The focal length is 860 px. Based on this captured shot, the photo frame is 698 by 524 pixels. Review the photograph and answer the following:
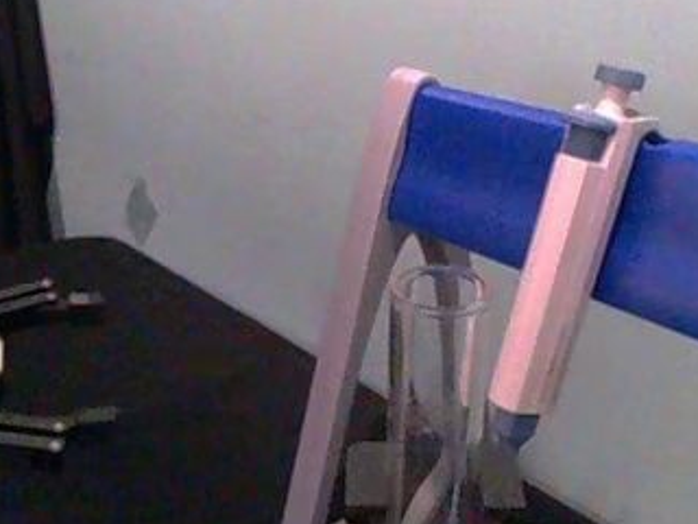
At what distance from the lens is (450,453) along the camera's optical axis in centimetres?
14.0

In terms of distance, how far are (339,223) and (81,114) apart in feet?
1.368

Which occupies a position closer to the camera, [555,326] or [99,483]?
[555,326]

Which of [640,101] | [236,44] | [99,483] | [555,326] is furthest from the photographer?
[236,44]

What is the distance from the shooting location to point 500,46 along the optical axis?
1.606 feet

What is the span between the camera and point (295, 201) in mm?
683

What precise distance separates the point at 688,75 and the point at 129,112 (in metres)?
0.587

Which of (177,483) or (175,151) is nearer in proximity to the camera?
(177,483)

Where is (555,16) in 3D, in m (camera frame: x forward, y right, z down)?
(0.457, 0.113, -0.134)

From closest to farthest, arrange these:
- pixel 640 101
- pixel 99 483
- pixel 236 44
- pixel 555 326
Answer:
pixel 555 326, pixel 640 101, pixel 99 483, pixel 236 44

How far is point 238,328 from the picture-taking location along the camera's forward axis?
748 mm

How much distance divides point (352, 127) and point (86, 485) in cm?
29.1

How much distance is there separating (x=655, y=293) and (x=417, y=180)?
0.428 ft

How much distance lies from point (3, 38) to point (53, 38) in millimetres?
53

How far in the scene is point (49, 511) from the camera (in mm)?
522

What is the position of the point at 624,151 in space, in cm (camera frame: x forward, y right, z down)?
(30.7, 10.1, -4.0)

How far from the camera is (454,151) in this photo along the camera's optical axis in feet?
1.272

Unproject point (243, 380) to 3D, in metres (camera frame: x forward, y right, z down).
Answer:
(0.667, -0.080, 0.089)

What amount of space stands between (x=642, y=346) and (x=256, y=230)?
36.6cm

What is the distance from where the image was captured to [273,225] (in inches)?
28.17

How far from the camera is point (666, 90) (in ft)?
1.376

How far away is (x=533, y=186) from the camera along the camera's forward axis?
0.355 m

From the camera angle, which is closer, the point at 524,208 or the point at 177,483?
the point at 524,208
